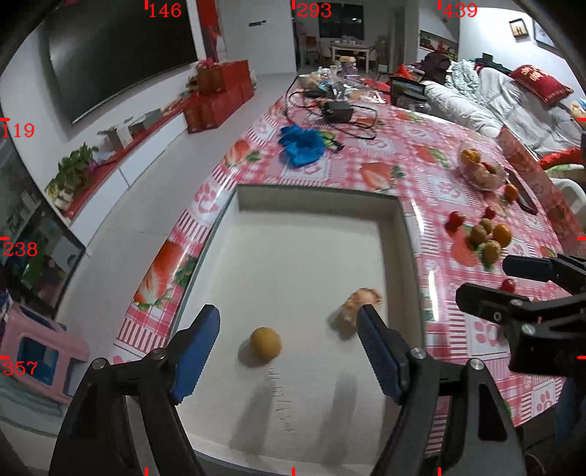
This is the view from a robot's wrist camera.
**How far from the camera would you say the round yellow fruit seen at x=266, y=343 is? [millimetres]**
165 mm.

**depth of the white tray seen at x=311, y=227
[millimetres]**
263 mm.

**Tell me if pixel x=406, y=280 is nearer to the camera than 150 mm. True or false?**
False.

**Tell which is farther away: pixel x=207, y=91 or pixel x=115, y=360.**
Pixel x=207, y=91.

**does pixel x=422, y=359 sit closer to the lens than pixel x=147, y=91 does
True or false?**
True.

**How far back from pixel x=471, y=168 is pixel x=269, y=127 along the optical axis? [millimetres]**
151 mm.

